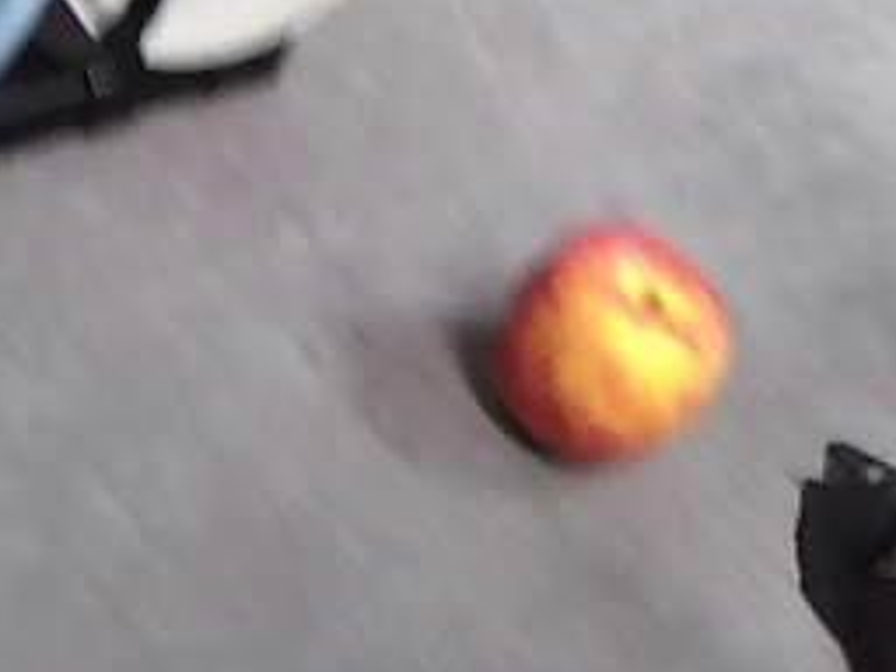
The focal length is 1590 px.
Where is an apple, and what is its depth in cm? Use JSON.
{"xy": [614, 348], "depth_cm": 50.2}
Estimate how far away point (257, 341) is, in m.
0.532
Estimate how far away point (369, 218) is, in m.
0.599
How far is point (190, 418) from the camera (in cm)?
49.7
